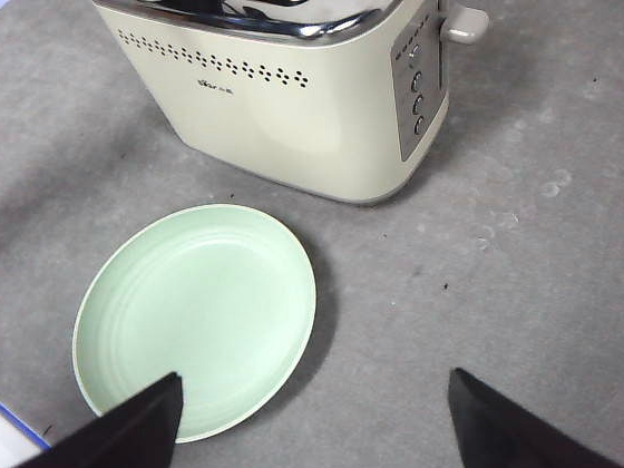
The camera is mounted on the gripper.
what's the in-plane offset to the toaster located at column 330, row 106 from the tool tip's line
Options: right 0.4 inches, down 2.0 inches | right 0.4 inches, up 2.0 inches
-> right 0.4 inches, up 2.0 inches
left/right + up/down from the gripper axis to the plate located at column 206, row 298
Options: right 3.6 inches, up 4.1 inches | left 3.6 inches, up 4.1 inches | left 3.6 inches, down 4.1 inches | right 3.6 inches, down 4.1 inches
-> left 3.6 inches, down 4.1 inches
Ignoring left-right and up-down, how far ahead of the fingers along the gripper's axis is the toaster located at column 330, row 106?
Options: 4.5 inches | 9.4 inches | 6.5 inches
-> 9.4 inches
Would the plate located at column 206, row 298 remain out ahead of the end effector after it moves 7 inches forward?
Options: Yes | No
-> Yes
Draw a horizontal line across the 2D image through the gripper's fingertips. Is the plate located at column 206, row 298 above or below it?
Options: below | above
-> above
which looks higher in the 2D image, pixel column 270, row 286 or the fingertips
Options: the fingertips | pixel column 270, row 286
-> pixel column 270, row 286
